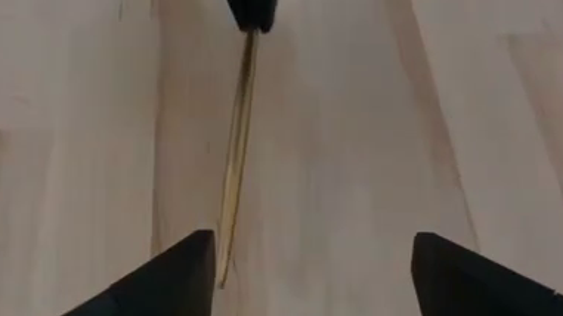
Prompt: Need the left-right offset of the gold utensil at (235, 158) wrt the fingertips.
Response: Should be 30 millimeters to the left.

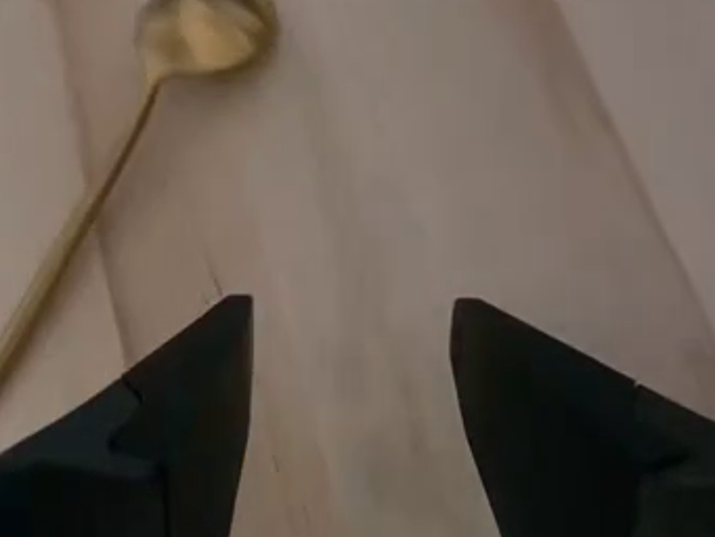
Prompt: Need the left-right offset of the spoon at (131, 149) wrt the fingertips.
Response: Should be 60 millimeters to the left.

